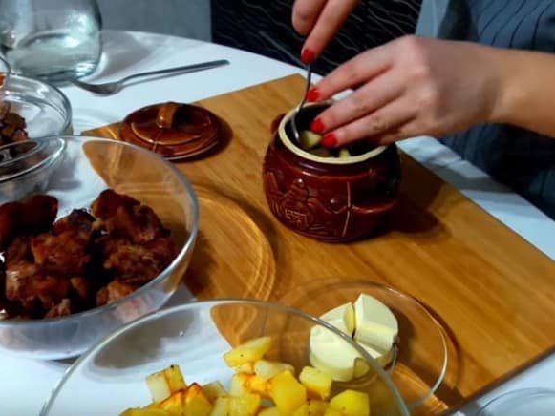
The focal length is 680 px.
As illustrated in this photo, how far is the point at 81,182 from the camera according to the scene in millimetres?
894

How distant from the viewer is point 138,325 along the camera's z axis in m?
0.61

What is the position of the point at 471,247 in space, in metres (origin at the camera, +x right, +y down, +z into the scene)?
(0.23, 0.05, 0.82)

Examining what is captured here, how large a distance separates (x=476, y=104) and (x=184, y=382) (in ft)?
1.41

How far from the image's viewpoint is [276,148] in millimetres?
789

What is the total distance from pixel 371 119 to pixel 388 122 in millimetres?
19

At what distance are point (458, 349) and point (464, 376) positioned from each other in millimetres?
37

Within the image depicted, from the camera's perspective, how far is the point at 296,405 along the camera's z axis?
57cm

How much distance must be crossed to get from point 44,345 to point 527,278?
0.52m

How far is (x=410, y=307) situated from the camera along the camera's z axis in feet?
2.40

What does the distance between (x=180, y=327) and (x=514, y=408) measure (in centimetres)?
32

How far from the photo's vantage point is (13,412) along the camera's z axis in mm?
630

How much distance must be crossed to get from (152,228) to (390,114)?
29 centimetres

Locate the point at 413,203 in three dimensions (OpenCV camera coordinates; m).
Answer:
(0.18, -0.01, 0.88)

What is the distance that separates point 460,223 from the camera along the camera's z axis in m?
0.85

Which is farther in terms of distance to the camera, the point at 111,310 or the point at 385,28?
the point at 385,28

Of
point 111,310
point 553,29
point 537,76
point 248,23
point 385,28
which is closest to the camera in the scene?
point 111,310

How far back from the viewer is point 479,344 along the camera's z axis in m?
0.69

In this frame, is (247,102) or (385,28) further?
(385,28)

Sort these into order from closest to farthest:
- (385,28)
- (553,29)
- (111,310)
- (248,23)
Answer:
(111,310) → (553,29) → (385,28) → (248,23)

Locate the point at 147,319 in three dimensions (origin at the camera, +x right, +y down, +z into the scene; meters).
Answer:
(-0.12, 0.10, 0.61)

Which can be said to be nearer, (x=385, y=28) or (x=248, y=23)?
(x=385, y=28)

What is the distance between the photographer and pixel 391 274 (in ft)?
2.57
